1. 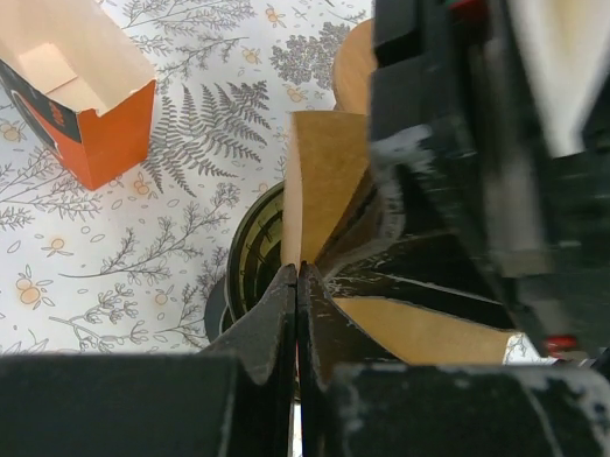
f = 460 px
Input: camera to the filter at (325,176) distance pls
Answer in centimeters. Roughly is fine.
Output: The depth is 14 cm.
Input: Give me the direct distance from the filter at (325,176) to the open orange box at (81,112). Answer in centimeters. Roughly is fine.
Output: Around 18 cm, point to point.
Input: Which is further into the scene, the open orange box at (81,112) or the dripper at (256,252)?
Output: The open orange box is further.
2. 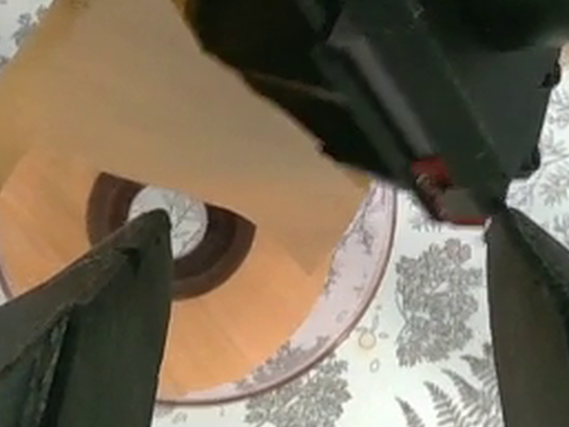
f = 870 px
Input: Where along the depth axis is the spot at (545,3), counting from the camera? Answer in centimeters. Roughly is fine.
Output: The depth is 12 cm.
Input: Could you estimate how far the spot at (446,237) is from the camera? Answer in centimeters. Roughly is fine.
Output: It's 49 cm away.
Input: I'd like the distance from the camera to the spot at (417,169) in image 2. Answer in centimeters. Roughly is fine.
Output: It's roughly 15 cm from the lens.
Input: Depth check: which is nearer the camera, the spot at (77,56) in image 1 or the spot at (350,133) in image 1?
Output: Going with the spot at (350,133) in image 1.
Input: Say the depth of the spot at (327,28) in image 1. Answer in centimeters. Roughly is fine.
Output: 51 cm.
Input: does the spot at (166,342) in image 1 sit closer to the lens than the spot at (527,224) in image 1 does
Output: No
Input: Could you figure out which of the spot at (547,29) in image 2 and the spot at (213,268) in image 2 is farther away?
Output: The spot at (213,268) in image 2 is the more distant one.
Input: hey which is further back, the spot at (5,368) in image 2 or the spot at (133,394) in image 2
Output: The spot at (133,394) in image 2 is further away.
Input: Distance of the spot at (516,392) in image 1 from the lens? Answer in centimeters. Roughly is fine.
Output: I'd say 3 cm.
